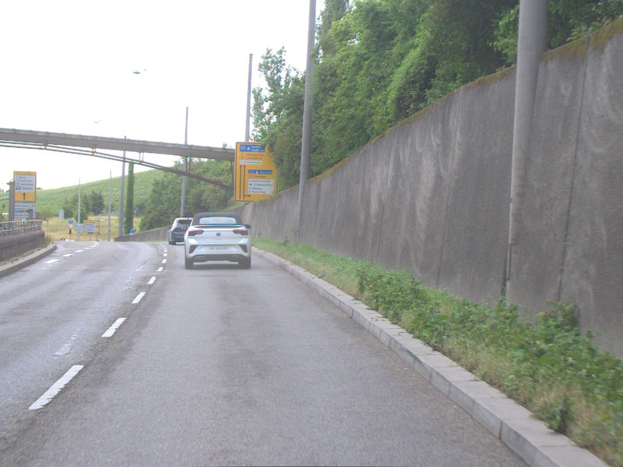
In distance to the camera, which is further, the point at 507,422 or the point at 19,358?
the point at 19,358

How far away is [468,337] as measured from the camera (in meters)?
13.2

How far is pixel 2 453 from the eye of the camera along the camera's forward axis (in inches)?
338

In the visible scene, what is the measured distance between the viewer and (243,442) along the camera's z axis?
9.09m

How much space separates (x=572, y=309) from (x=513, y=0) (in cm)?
1269

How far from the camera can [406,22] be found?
38643 mm

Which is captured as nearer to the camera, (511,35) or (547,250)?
(547,250)

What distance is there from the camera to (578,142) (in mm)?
13901

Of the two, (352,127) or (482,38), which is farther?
(352,127)

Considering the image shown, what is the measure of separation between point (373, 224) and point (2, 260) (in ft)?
29.8

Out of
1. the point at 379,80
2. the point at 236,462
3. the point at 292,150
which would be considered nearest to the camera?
the point at 236,462

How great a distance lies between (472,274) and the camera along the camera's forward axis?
19.0m

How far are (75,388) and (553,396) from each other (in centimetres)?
451

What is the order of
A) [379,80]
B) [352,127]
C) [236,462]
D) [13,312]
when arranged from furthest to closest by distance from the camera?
[352,127] → [379,80] → [13,312] → [236,462]

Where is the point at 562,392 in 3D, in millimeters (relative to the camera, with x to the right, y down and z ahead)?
(1785, 1121, 9518)

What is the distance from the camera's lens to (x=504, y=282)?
16.8 metres

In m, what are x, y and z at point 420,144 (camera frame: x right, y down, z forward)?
(2.13, -1.73, 26.03)

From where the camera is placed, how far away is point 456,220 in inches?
826

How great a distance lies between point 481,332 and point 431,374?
862 mm

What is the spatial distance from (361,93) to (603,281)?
32.2 meters

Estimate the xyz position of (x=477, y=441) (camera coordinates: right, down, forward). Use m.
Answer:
(1.14, 1.41, 9.14)

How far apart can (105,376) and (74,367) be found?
3.11ft

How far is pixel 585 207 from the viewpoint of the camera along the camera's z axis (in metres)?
13.3
